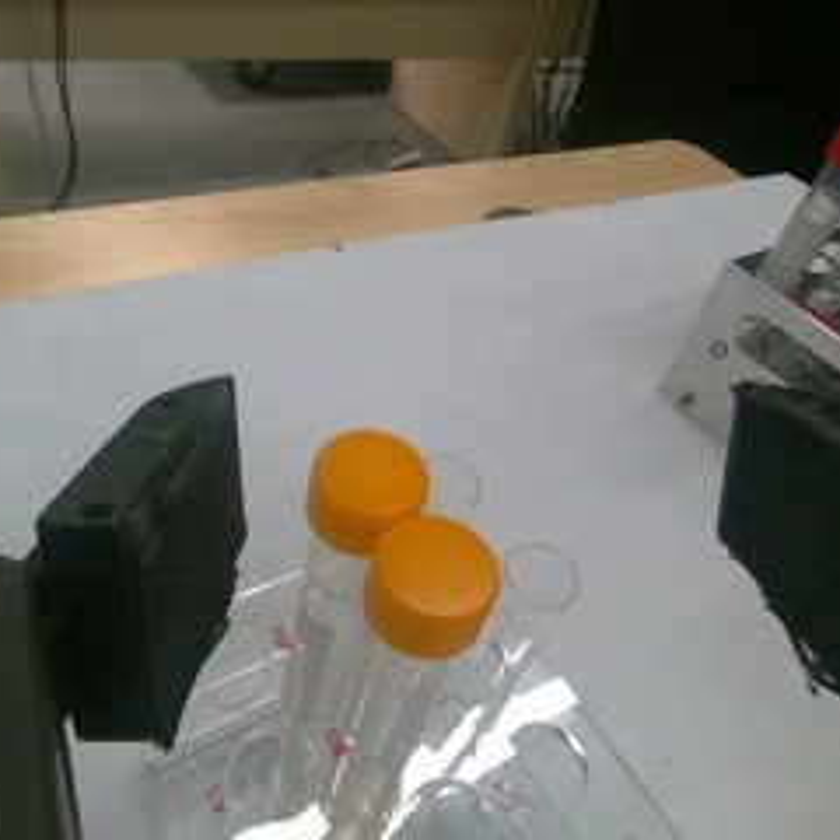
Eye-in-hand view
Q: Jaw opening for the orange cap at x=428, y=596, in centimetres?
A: about 2.0 centimetres
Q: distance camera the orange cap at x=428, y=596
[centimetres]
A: about 11.5 centimetres
